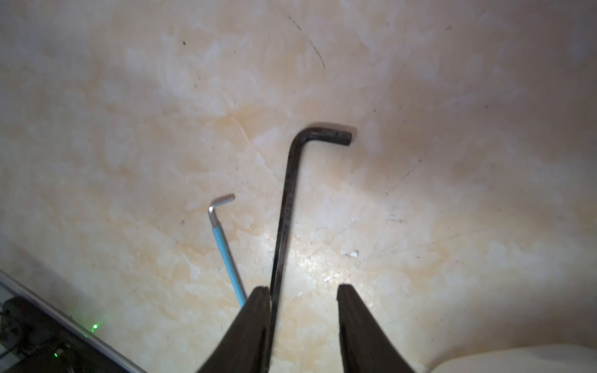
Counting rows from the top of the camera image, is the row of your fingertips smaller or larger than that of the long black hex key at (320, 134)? larger
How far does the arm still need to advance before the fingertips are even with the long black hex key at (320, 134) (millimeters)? 103
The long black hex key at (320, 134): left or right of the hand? right
